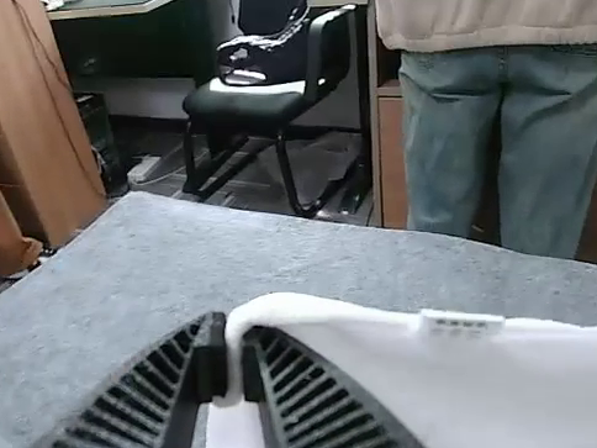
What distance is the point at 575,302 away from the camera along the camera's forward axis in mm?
428

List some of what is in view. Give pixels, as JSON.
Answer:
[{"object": "white shirt", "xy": [491, 420]}, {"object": "small sewn tag", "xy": [459, 323]}]

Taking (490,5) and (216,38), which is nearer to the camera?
(490,5)

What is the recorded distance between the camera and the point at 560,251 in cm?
100.1

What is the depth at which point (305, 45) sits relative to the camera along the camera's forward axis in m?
1.817

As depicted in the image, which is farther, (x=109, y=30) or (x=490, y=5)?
(x=109, y=30)

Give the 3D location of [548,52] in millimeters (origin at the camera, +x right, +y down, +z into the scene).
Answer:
(353, -243, 832)

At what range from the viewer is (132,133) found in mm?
2698

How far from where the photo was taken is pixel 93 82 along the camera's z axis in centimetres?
251.1

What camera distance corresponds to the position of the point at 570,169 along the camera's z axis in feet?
3.009

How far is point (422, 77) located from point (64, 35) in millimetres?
1930

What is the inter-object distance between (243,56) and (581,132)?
49.48 inches

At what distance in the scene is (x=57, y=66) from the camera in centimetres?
185.2

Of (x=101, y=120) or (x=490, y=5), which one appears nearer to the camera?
(x=490, y=5)

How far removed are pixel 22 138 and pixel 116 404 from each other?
1867mm

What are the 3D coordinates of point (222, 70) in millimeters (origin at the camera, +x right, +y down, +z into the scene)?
(-264, -533, 1947)

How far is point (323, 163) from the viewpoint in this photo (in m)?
2.247

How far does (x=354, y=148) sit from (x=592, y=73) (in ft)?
4.921
